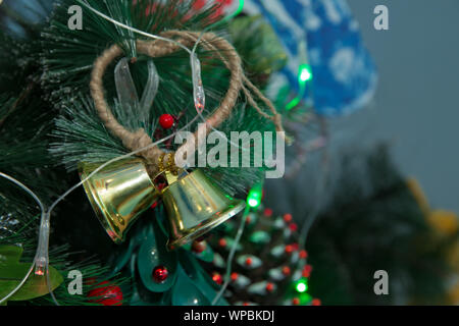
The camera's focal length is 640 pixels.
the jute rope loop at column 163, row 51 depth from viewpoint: 32.2 cm.
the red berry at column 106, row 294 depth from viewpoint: 31.8 cm.
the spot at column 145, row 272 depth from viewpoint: 32.5 cm.
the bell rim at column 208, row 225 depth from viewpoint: 29.7 cm.
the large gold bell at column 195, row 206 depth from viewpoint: 30.2 cm.
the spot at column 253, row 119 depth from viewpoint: 33.0 cm.
